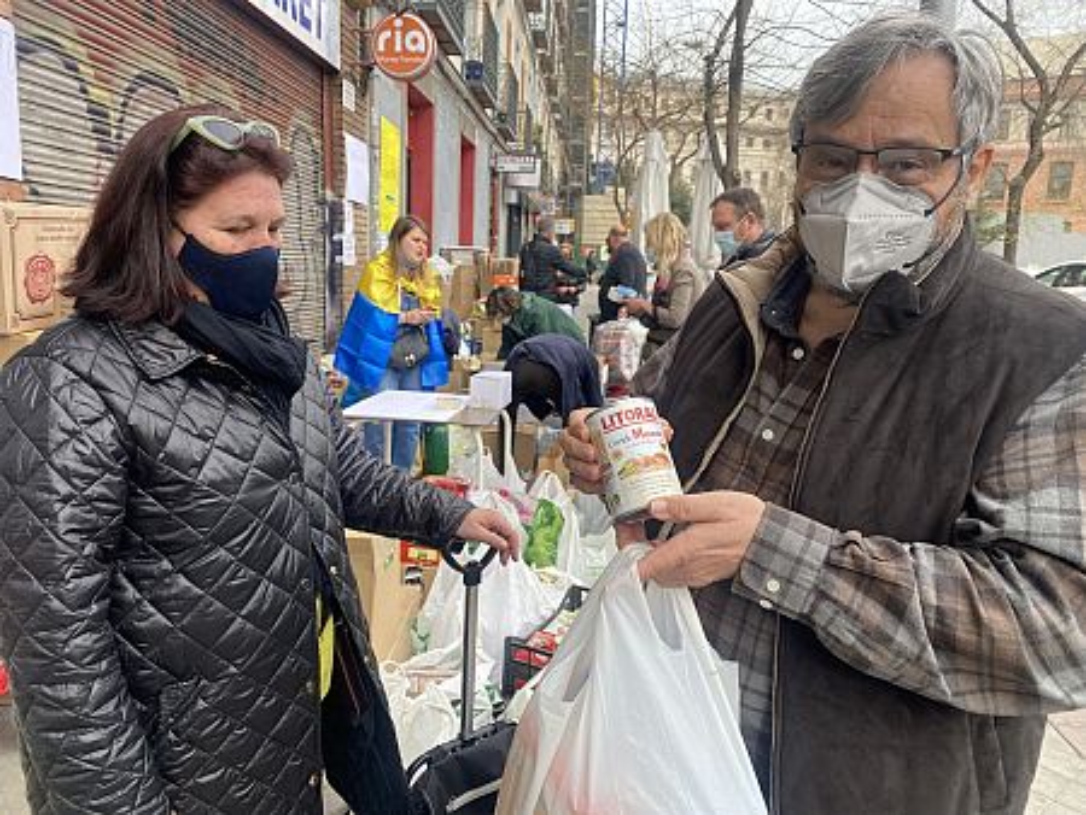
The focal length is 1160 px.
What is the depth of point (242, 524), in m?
1.213
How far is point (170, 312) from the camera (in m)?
1.201
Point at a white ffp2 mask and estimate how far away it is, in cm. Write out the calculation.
Position in the image: (865, 230)
Edge pixels: (802, 237), (932, 220)
Apparent size = sqrt((932 - 802)^2 + (237 - 220)^2) = 131 px
True size: about 11.8 cm
Depth = focal length * true size / apparent size = 1160 * 11.8 / 131 = 104.5 cm
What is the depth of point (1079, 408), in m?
0.947
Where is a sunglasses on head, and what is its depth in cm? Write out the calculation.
Position in the image: (225, 131)
Edge pixels: (179, 131), (278, 133)
Apparent size = sqrt((278 - 179)^2 + (133 - 131)^2) = 99 px
True size: about 10.6 cm
Depth = focal length * true size / apparent size = 1160 * 10.6 / 99 = 124.2 cm
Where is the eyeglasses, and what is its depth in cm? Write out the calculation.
Position in the image: (884, 162)
Edge pixels: (797, 162), (964, 155)
Apparent size = sqrt((964 - 797)^2 + (162 - 155)^2) = 167 px
True size: about 14.8 cm
Depth = focal length * true size / apparent size = 1160 * 14.8 / 167 = 102.8 cm
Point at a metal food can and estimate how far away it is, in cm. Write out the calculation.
Position in the image: (633, 456)
Edge pixels: (621, 401), (645, 517)
Apparent size = sqrt((645 - 621)^2 + (517 - 401)^2) = 118 px
True size: about 10.7 cm
Depth = focal length * true size / apparent size = 1160 * 10.7 / 118 = 105.2 cm
